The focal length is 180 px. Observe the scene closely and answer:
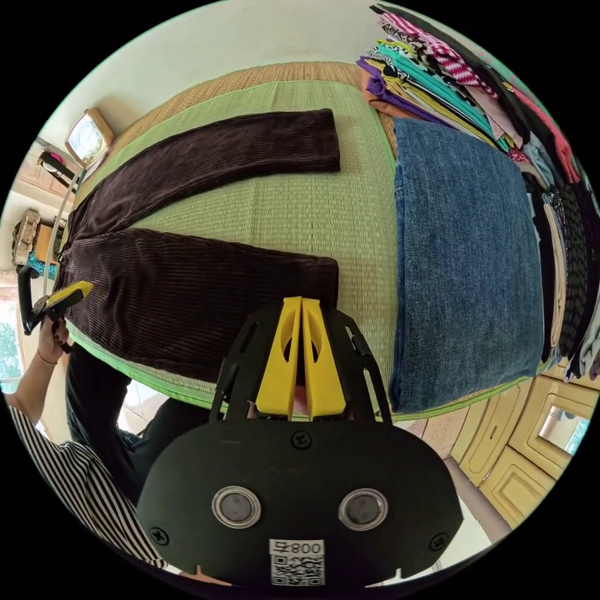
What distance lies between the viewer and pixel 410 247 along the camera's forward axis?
0.148 m

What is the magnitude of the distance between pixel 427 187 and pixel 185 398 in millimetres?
402

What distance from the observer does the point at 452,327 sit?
0.142 m

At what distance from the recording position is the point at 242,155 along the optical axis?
7.55 inches

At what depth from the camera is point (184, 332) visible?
0.621 ft

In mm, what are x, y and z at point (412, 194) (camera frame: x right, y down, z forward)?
(117, -118, 141)

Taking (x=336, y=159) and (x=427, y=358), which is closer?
(x=427, y=358)

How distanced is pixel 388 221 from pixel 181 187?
0.304m

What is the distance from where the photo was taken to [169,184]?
7.96 inches

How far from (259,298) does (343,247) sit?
108mm

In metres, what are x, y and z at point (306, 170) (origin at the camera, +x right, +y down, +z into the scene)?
(0.007, -0.176, 0.188)

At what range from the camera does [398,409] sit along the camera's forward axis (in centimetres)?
13.9

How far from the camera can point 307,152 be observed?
18.6 centimetres

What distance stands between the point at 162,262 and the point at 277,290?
17.7cm

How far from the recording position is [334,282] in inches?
6.80

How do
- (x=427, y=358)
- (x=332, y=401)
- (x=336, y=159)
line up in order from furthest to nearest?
1. (x=336, y=159)
2. (x=427, y=358)
3. (x=332, y=401)

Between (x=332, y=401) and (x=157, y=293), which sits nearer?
(x=332, y=401)

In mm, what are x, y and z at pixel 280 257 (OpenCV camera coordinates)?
(-23, -53, 184)

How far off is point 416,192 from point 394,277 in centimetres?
9.8

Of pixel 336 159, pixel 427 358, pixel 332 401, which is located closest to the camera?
pixel 332 401

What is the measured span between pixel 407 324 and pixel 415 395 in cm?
7.1

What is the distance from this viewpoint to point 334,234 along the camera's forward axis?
0.606 feet
